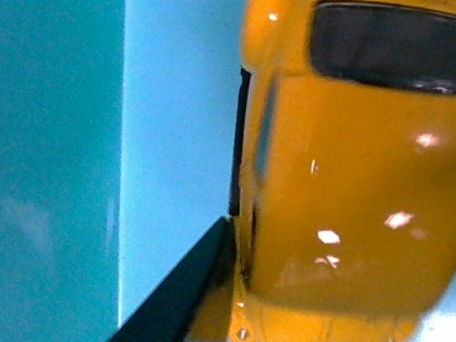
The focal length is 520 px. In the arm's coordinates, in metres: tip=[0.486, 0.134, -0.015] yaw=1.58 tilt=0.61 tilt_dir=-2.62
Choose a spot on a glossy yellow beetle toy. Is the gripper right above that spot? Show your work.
Glossy yellow beetle toy: pixel (372, 119)
Going straight down, the gripper lands at: (346, 220)
Offset right in the picture ≈ 0.009 m
Offset up in the picture ≈ 0.020 m
Picture right, in the arm's axes = (cos(yaw), sin(yaw)) = (cos(1.58), sin(1.58)) = (-0.009, 1.000)
Picture up, in the arm's axes = (-sin(yaw), cos(yaw)) = (-1.000, -0.009)
Move = offset right · picture right + offset up · picture up = 0.009 · (-0.009, 1.000) + 0.020 · (-1.000, -0.009) = (-0.020, 0.009) m
New position = tip + move = (0.486, 0.134) + (-0.020, 0.009) = (0.466, 0.143) m
Length of the move = √((-0.020)² + 0.009²) = 0.022 m
Lined up (within 0.02 m)? 0.022 ≥ 0.02, so no
